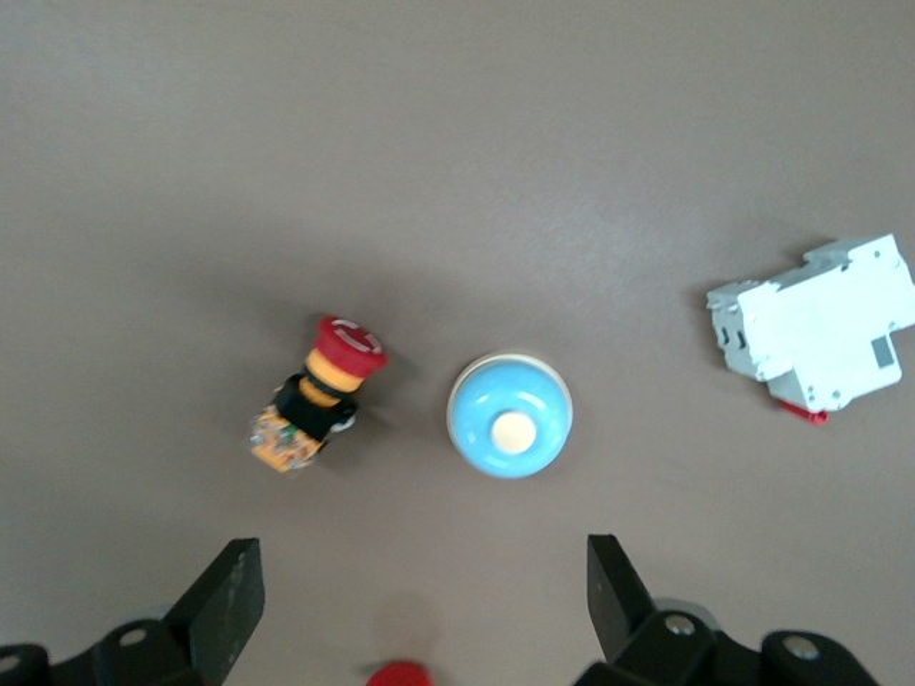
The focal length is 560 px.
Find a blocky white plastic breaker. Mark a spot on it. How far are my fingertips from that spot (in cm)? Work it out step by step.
Where the fingertips would meet: at (424, 546), depth ≈ 16.4 cm
Blocky white plastic breaker: at (818, 327), depth ≈ 25.1 cm
Forward = object depth − fingertip depth = 25.1 − 16.4 = 8.7 cm
Right of the fingertips ≈ 17.4 cm
Down from the fingertips ≈ -6.8 cm
Straight-line distance = √(forward² + right² + down²) = √(8.7² + 17.4² + (-6.8)²) = 20.6 cm
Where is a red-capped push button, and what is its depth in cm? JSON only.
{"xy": [318, 393], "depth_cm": 26.9}
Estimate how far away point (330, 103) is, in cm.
27.6
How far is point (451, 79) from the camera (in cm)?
27.4
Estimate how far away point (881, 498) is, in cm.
29.6
